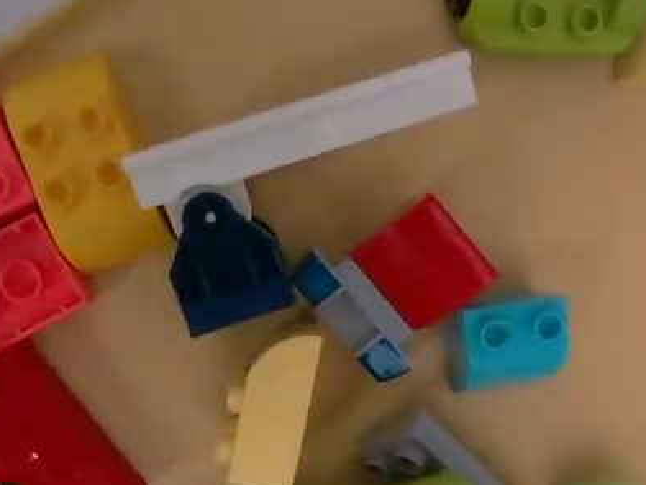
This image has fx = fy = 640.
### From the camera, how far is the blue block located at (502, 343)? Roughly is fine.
Looks like 19 centimeters.

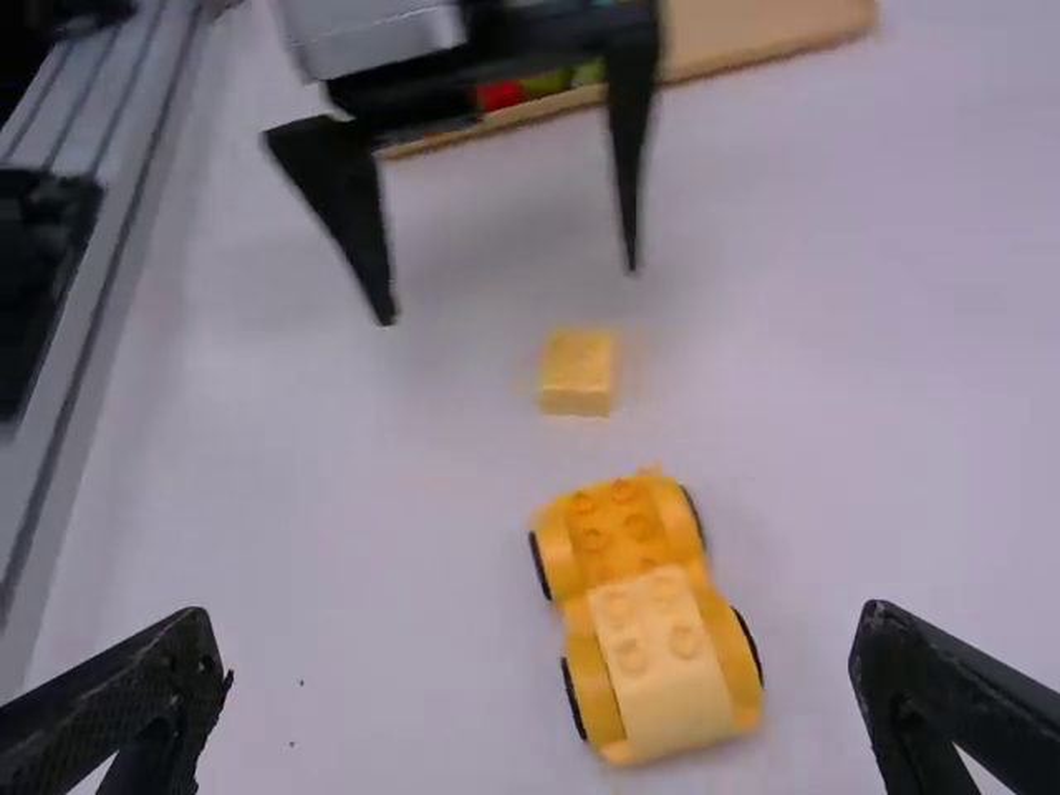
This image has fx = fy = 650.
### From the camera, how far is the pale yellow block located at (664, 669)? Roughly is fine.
Looks like 19 centimeters.

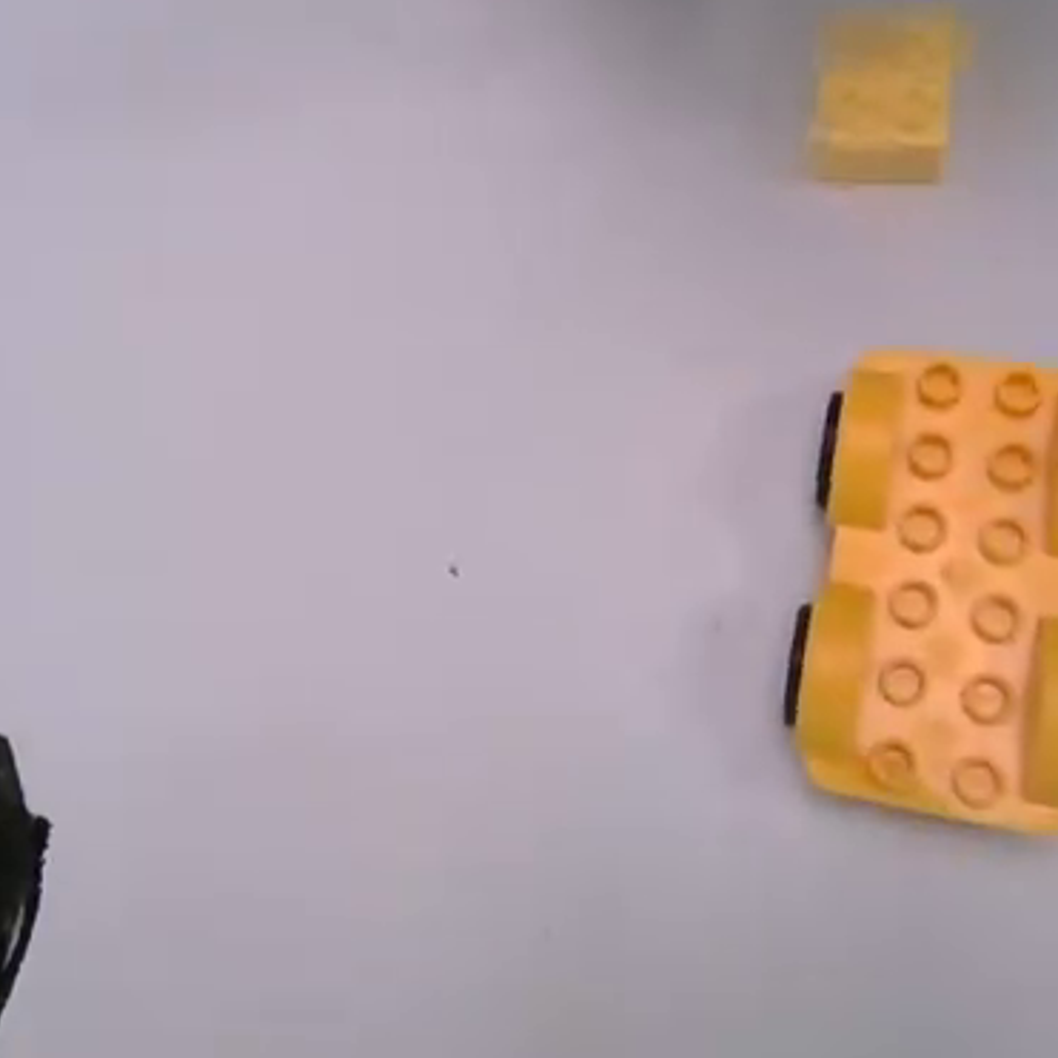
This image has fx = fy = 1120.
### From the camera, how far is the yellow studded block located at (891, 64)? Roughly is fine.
Looks like 27 centimeters.

